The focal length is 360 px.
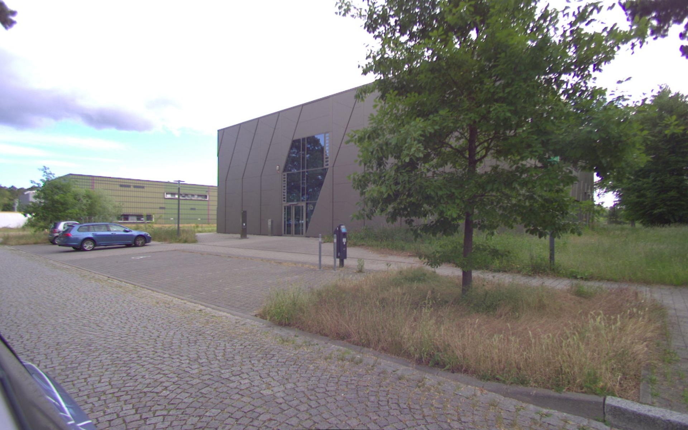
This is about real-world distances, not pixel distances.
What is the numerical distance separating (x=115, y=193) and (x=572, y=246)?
278ft

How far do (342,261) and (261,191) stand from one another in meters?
18.6

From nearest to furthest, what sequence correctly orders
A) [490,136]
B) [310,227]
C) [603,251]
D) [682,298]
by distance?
[490,136]
[682,298]
[603,251]
[310,227]

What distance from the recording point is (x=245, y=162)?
31.8 meters

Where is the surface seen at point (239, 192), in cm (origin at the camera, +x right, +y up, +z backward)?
(-897, 189, -3239)

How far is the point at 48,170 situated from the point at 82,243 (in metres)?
12.7

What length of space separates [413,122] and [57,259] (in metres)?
18.2

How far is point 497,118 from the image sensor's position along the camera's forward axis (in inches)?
188

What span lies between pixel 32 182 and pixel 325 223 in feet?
72.4

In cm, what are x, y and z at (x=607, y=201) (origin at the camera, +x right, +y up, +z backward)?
(494, 21, -658)

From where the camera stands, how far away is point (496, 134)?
6384mm

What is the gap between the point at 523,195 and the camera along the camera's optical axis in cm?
678

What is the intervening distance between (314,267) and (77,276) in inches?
275

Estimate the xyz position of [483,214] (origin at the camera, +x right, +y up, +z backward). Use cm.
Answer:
(213, -1, -527)

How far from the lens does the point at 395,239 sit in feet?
55.6

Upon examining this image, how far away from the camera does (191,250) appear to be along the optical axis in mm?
18889

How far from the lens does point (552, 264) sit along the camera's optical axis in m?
9.89

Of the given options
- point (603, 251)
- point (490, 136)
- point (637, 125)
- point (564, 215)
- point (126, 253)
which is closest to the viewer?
point (637, 125)

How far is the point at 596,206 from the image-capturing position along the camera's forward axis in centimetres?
661

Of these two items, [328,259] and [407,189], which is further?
[328,259]

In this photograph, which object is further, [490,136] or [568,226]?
[490,136]

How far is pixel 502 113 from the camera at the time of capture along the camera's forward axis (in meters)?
4.57

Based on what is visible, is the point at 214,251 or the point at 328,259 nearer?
the point at 328,259
